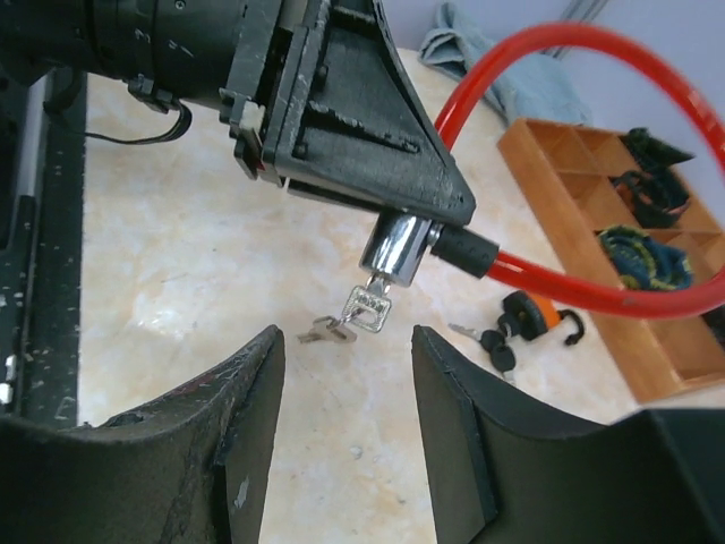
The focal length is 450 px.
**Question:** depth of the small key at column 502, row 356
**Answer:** 38.0cm.

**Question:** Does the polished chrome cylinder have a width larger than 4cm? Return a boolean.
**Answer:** False

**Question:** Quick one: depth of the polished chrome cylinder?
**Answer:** 18.4cm.

